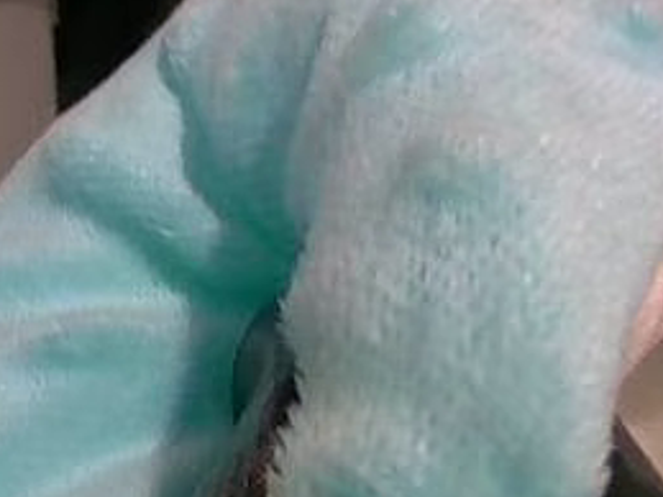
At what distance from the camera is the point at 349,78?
90mm

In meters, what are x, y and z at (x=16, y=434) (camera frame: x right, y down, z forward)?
(-0.032, 0.019, 0.103)

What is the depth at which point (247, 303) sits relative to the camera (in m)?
0.117

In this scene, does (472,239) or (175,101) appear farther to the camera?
(175,101)

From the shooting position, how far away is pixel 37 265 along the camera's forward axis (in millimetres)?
119

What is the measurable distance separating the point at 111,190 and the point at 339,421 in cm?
6.4

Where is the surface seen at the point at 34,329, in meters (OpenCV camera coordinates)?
(-0.033, 0.009, 0.113)

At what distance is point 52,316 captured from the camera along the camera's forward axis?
0.114m

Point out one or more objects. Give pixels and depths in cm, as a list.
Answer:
- fleece (446,208): 6.6 cm

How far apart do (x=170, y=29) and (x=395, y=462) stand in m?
0.081

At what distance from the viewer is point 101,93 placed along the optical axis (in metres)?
0.129

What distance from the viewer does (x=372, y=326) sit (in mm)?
64

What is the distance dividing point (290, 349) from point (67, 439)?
0.145ft

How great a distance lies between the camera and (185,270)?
0.118m

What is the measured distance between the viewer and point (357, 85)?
8.7 cm

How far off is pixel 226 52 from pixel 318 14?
0.015m
